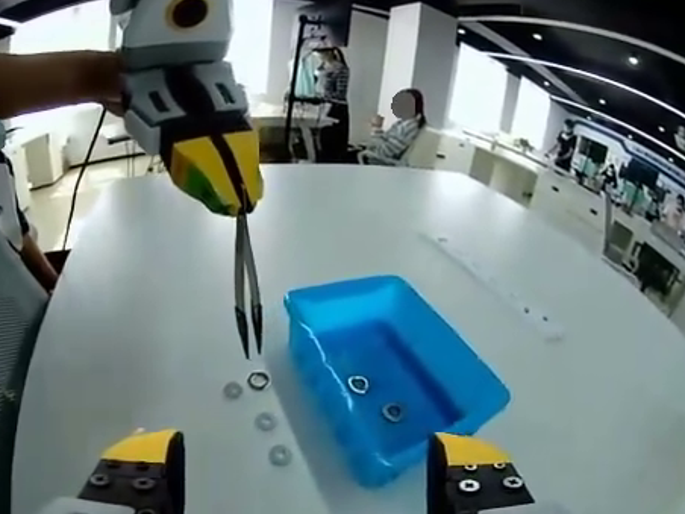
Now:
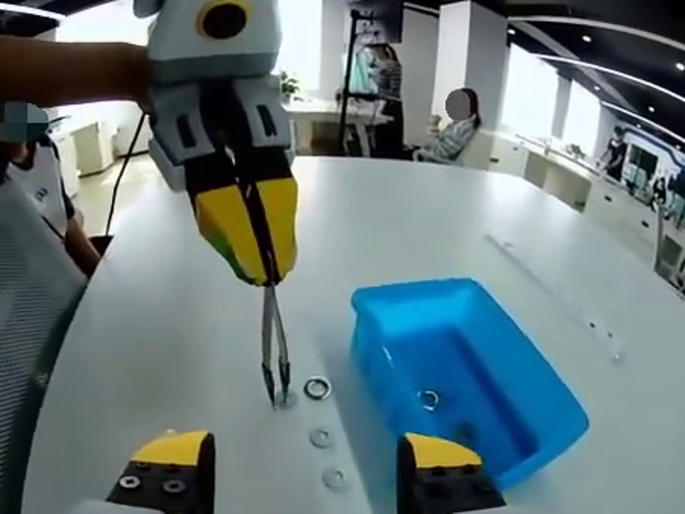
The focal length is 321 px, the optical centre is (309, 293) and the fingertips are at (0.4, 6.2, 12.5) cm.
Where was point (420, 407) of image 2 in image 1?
[351, 391]
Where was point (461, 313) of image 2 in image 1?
[388, 306]
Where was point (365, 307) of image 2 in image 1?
[298, 306]
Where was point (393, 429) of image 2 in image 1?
[327, 412]
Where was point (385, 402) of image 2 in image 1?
[319, 388]
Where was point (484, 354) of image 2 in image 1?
[411, 341]
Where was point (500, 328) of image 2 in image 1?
[424, 318]
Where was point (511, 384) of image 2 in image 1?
[436, 367]
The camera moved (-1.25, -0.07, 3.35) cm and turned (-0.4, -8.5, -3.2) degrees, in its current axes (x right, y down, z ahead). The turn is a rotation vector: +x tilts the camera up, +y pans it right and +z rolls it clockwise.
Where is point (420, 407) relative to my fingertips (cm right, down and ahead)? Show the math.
Match in image 1: (351, 391)
Lens distortion: too large to triangulate
Estimated depth ~ 15.9 cm
Right of the camera ~ 6.0 cm
Down from the camera ~ 6.1 cm
From the fingertips = (right, down, depth) - fingertips = (6.0, 6.1, 15.9) - (0.4, 6.2, 12.5) = (5.6, -0.1, 3.4) cm
Between the fingers? no
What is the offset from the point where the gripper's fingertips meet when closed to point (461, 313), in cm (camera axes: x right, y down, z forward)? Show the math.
Match in image 1: (388, 306)
Lens distortion: too large to triangulate
Estimated depth ~ 26.9 cm
Right of the camera ~ 13.8 cm
Down from the camera ~ 1.8 cm
From the fingertips = (right, down, depth) - fingertips = (13.8, 1.8, 26.9) - (0.4, 6.2, 12.5) = (13.4, -4.4, 14.4) cm
Between the fingers? no
